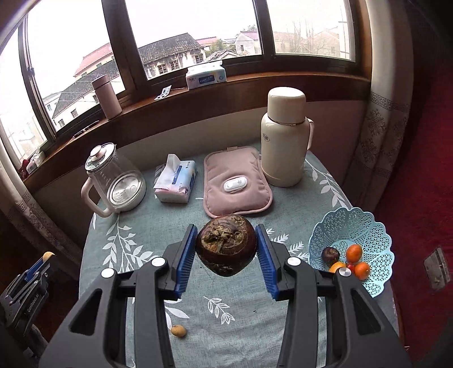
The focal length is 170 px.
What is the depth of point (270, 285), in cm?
7.2
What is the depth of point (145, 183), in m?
0.553
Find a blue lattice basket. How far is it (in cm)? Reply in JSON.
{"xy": [342, 228], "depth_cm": 32.4}
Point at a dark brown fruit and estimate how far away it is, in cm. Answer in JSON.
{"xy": [225, 247], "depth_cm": 9.7}
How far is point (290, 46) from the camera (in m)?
0.503
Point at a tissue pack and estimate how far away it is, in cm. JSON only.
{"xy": [173, 185], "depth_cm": 45.0}
